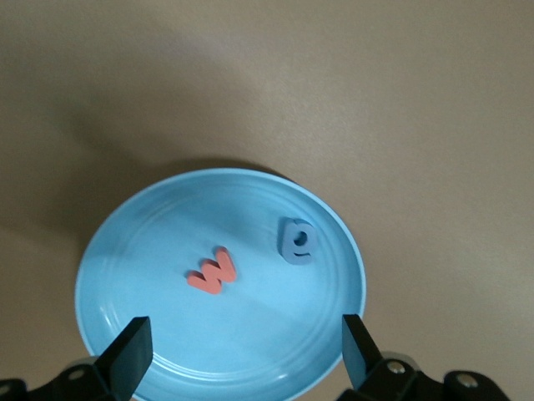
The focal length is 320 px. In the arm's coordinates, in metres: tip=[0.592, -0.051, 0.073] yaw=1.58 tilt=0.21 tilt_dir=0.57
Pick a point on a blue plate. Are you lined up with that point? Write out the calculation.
Blue plate: at (149, 233)
Where the gripper would land: (241, 256)
Offset right in the picture ≈ -0.061 m
Offset up in the picture ≈ 0.022 m
Picture right, in the arm's axes = (cos(yaw), sin(yaw)) = (cos(1.58), sin(1.58)) = (-0.009, 1.000)
Picture up, in the arm's axes = (-sin(yaw), cos(yaw)) = (-1.000, -0.009)
Move = offset right × picture right + offset up × picture up = -0.061 × (-0.009, 1.000) + 0.022 × (-1.000, -0.009) = (-0.021, -0.061) m
New position = tip + move = (0.592, -0.051) + (-0.021, -0.061) = (0.571, -0.112) m
Length of the move = √((-0.021)² + (-0.061)²) = 0.065 m
Lined up (within 0.02 m)? 0.065 ≥ 0.02, so no
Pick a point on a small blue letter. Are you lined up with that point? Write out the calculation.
Small blue letter: at (295, 241)
Where the gripper would land: (241, 256)
Offset right in the picture ≈ 0.039 m
Offset up in the picture ≈ 0.010 m
Picture right, in the arm's axes = (cos(yaw), sin(yaw)) = (cos(1.58), sin(1.58)) = (-0.009, 1.000)
Picture up, in the arm's axes = (-sin(yaw), cos(yaw)) = (-1.000, -0.009)
Move = offset right × picture right + offset up × picture up = 0.039 × (-0.009, 1.000) + 0.010 × (-1.000, -0.009) = (-0.010, 0.039) m
New position = tip + move = (0.592, -0.051) + (-0.010, 0.039) = (0.582, -0.012) m
Length of the move = √((-0.010)² + 0.039²) = 0.040 m
Lined up (within 0.02 m)? 0.040 ≥ 0.02, so no
